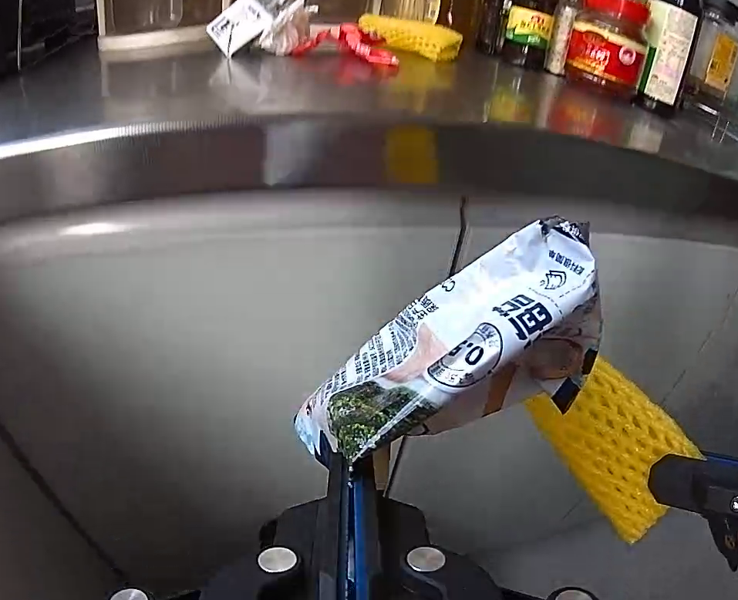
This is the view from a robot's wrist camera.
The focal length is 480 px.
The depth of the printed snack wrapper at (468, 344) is 4.0 inches.
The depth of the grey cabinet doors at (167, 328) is 11.5 inches.
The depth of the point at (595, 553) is 32.0 inches.
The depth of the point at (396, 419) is 4.0 inches.
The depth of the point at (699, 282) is 15.6 inches.
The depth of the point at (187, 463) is 15.4 inches.
